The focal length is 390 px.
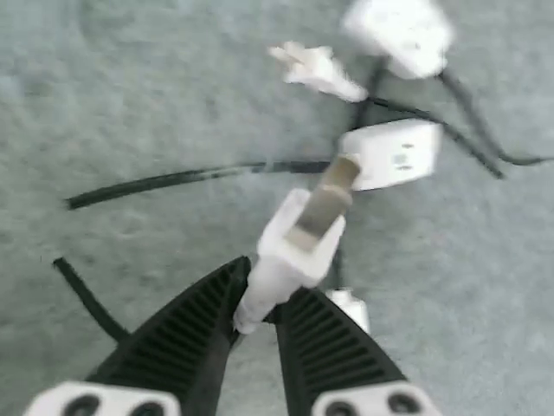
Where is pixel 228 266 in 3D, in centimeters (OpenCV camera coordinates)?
(-1.7, 1.8, 12.3)

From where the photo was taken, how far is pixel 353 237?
234 millimetres

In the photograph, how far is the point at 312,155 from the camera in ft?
0.698

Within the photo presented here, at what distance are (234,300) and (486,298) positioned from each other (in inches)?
9.31

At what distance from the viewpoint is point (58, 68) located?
164 millimetres

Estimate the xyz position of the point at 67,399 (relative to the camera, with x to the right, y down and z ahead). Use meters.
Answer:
(-0.039, 0.034, 0.070)

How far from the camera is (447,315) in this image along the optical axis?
0.275 metres

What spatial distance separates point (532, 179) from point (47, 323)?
1.019 feet

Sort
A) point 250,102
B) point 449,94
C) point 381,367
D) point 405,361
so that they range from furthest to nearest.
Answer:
point 405,361 > point 449,94 > point 250,102 > point 381,367

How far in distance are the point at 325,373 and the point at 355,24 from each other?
0.174 metres

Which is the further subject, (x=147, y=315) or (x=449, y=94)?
(x=449, y=94)

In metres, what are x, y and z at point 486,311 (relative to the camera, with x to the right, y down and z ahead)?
(0.149, 0.076, 0.289)

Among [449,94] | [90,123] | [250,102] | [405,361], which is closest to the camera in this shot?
[90,123]

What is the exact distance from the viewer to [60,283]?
0.182 m

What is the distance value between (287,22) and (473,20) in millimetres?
118

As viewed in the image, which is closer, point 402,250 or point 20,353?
point 20,353

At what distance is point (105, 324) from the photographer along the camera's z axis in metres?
0.194

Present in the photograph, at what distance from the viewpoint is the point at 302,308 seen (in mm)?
109

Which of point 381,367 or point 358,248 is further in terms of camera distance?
point 358,248

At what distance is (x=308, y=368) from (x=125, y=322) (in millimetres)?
139

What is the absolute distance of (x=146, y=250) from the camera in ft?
0.632

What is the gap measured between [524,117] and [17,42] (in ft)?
0.941

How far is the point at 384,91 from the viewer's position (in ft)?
0.724
